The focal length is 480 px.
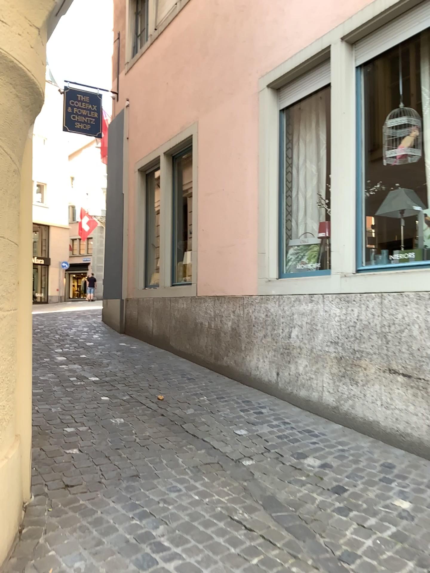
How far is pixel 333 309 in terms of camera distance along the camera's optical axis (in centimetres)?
405

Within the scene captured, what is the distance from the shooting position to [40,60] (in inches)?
79.1

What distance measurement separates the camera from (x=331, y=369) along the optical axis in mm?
4023

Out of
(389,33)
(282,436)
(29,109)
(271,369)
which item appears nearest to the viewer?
(29,109)

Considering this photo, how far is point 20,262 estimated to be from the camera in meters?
2.39

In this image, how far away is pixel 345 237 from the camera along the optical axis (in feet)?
13.3

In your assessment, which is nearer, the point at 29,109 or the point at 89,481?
the point at 29,109

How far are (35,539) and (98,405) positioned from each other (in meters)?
1.99

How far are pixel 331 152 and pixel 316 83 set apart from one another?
732mm

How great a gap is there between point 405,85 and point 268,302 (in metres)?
2.23

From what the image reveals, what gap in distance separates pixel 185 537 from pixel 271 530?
42 cm

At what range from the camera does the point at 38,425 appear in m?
3.51

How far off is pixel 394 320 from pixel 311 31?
8.57 ft

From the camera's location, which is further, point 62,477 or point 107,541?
point 62,477

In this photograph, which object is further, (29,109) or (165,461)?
(165,461)

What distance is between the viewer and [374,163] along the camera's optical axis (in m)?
4.13

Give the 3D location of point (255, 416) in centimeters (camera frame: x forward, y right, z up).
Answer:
(405, 33, -111)

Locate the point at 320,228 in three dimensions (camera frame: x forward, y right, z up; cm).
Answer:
(443, 97, 52)

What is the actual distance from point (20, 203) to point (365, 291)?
263 cm

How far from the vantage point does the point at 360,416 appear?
3721 mm

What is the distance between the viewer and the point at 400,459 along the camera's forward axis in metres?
3.19

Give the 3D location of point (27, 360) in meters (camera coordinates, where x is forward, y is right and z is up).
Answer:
(2.44, -0.96, -0.39)

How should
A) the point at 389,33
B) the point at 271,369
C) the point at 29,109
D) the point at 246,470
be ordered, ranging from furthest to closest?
1. the point at 271,369
2. the point at 389,33
3. the point at 246,470
4. the point at 29,109
